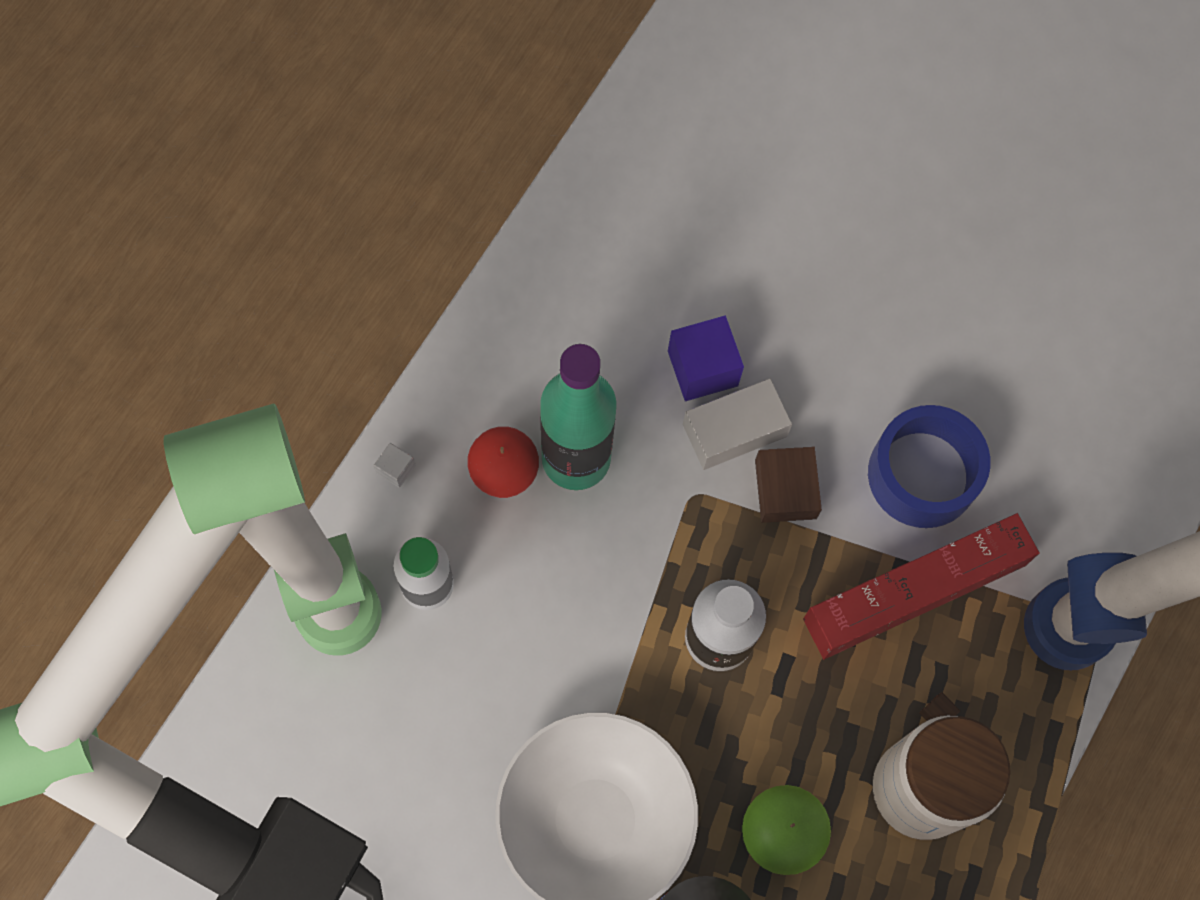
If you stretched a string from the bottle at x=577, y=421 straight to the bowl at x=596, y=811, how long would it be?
32 centimetres
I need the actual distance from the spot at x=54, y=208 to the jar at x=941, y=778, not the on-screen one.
167 centimetres
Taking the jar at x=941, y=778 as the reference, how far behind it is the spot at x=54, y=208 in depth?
118 centimetres
